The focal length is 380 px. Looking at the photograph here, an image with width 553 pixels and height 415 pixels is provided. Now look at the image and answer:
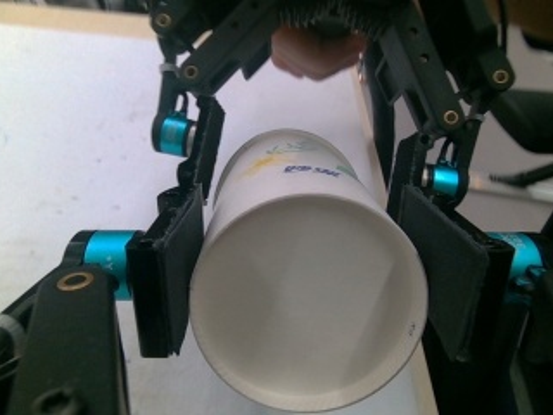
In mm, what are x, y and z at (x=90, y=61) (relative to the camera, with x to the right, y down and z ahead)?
(-202, -159, 399)

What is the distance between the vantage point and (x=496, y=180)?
1.249 meters

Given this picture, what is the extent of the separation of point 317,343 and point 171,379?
0.429 feet

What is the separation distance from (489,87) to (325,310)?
0.101 metres

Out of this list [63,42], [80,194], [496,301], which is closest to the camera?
[496,301]

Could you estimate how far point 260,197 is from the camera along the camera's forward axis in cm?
8.2

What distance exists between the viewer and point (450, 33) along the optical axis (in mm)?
135

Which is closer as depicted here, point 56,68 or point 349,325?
point 349,325

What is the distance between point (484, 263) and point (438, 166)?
0.069m

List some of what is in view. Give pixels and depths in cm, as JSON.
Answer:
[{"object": "paper cup", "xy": [308, 294], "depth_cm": 8.5}]

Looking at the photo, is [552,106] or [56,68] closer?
[552,106]

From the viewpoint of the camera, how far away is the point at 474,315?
0.077 meters

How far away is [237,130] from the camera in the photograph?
0.342 m

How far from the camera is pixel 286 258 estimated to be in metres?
0.083

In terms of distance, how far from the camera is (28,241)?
0.235 metres

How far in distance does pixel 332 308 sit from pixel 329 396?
0.022 metres

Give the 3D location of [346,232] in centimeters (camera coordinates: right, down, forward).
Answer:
(1.5, 0.5, 8.2)

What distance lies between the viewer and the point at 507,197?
1.202 meters
